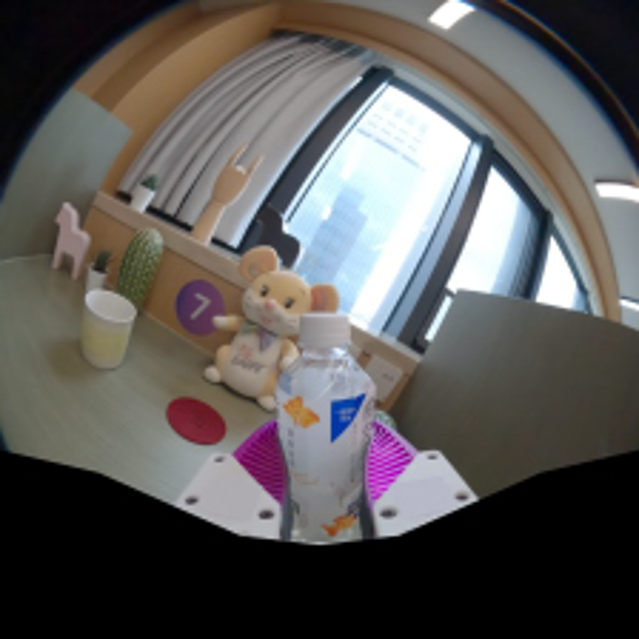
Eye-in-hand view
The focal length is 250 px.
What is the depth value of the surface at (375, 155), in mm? In camera coordinates, the surface at (375, 155) has a depth of 1053 mm.
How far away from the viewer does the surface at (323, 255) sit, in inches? Along the camera's viewing axis, the surface at (323, 255) is 44.9 in out.
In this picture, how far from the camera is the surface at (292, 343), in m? The distance from the camera to the surface at (292, 343) is 0.459 m.
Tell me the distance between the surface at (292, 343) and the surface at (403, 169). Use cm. In the real scene, the surface at (292, 343) and the surface at (403, 169) are separated by 115.1 cm, point to point.
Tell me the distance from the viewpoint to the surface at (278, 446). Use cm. Measured from the camera, the surface at (278, 446) is 10.8 cm away.
